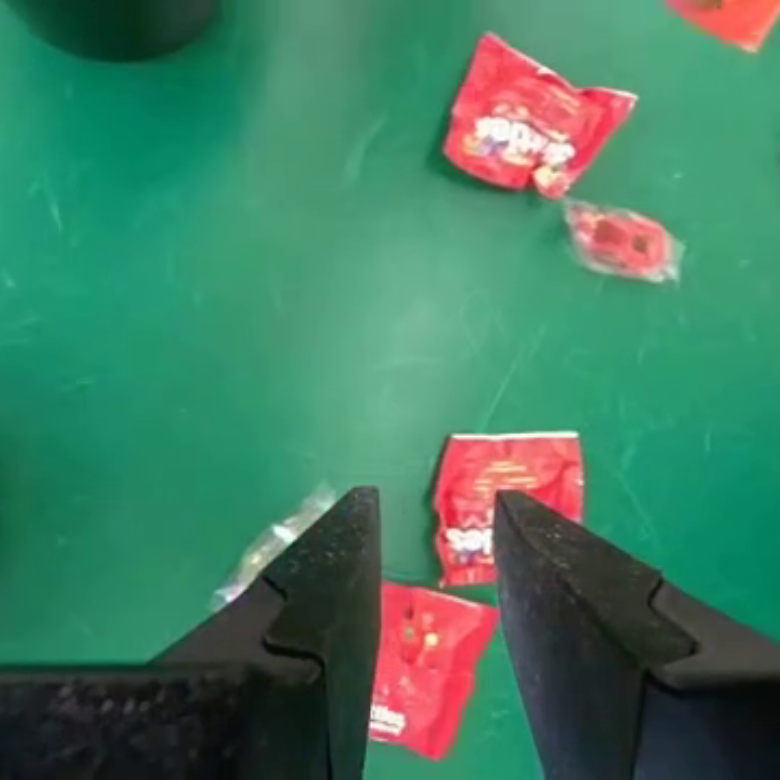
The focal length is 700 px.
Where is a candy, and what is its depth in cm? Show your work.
Position in the image: (531, 126)
Edges: (457, 94), (596, 153)
Apparent size = √((596 − 457)² + (153 − 94)²) = 151 px
True size ≈ 7.2 cm
Distance from the camera = focal length × true size / apparent size = 700 × 7.2 / 151 = 33.4 cm
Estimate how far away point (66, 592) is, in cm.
31.1
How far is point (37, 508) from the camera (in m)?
0.308
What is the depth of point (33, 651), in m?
0.309
